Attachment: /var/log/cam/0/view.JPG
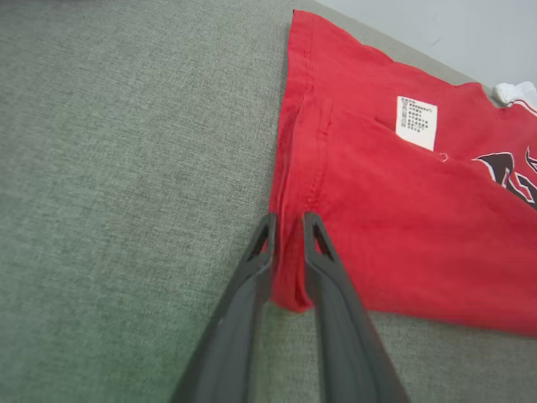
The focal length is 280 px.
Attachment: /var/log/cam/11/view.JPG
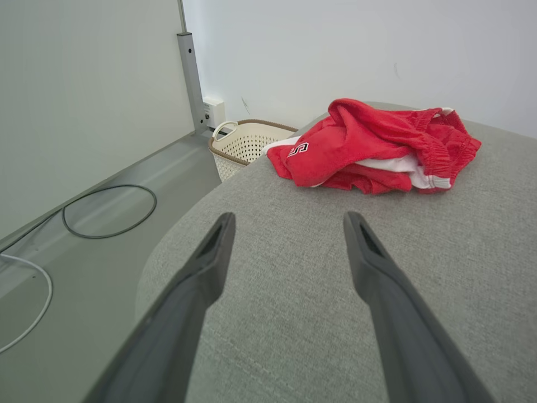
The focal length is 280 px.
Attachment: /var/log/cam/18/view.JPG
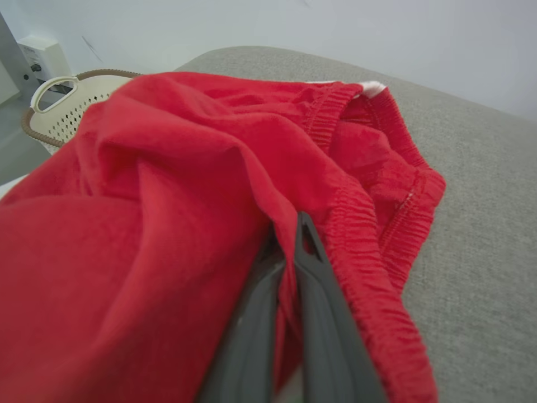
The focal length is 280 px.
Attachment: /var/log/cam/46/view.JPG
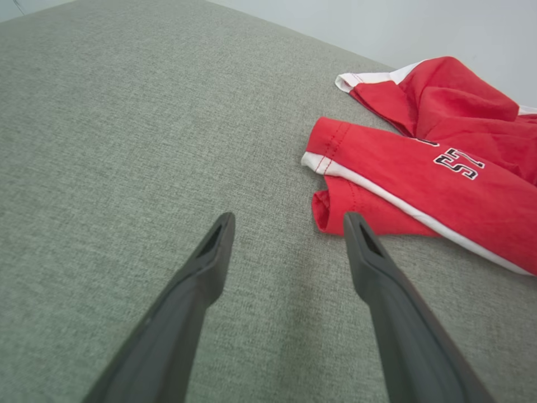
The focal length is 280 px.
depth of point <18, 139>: 5.6in
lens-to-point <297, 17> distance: 19.8in
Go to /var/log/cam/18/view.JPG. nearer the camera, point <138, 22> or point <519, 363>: point <519, 363>
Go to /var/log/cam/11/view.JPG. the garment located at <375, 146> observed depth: 8.5in
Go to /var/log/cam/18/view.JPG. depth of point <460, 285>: 3.8in
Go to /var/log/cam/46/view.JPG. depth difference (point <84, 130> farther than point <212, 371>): 1.8in
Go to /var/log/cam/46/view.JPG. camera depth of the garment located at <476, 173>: 5.9in
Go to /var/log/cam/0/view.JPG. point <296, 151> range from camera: 5.1in
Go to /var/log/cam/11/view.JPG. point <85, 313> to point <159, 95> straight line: 21.3in
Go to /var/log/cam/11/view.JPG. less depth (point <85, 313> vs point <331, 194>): point <331, 194>
